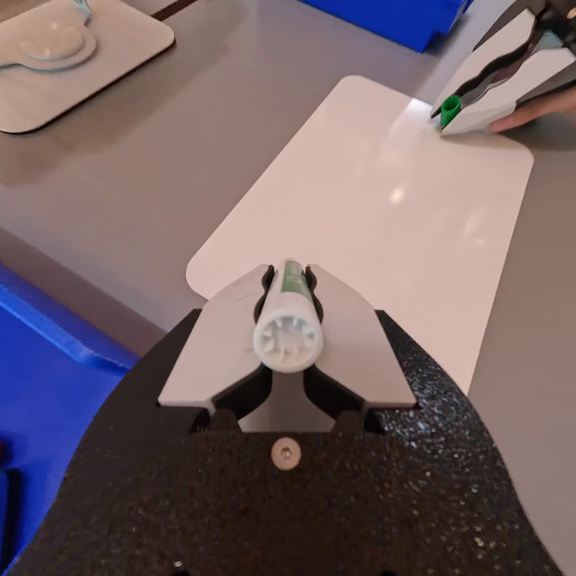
### Along the viewing direction, how far away is the spot at 64,292?
About 7.3 inches

### Which is nearer to us in this shot, the spot at 560,116 or the spot at 474,371?
The spot at 474,371

### Looking at this photo, is the spot at 72,142 or the spot at 21,443 farther from where the picture was taken?
The spot at 72,142

### How far into the scene is the spot at 57,93, counting from the camera?
About 9.9 inches

### Say the depth of the spot at 206,121.
About 10.0 inches

